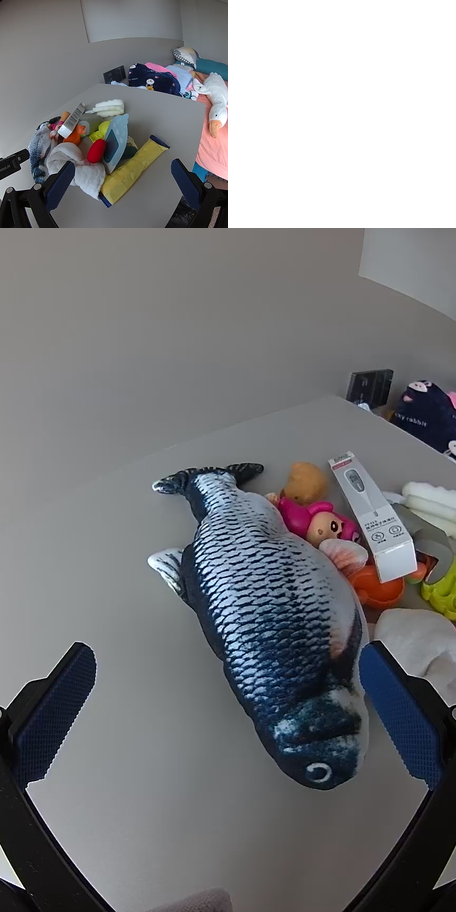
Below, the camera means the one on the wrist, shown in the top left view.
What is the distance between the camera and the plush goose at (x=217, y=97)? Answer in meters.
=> About 0.650 m from the camera.
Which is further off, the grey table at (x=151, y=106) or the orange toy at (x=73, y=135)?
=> That's the grey table.
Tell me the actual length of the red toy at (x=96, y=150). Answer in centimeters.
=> About 4.6 cm.
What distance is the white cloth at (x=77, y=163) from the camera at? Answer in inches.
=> It's roughly 7.0 in from the lens.
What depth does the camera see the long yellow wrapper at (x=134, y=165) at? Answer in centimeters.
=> Roughly 17.9 cm from the viewpoint.
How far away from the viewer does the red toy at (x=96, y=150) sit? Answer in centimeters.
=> Close to 19.0 cm.
